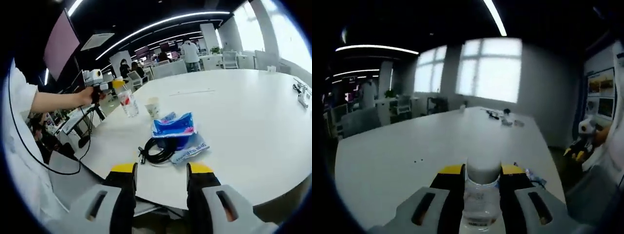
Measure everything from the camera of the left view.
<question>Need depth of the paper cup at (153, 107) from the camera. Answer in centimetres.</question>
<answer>42.6</answer>
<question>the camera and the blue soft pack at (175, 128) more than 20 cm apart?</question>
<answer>Yes</answer>
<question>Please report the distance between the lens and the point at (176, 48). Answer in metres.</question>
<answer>2.857</answer>
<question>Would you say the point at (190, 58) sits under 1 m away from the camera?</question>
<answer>No</answer>
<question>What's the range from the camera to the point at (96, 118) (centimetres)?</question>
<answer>185.2</answer>
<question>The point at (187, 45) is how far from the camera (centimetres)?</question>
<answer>212.0</answer>
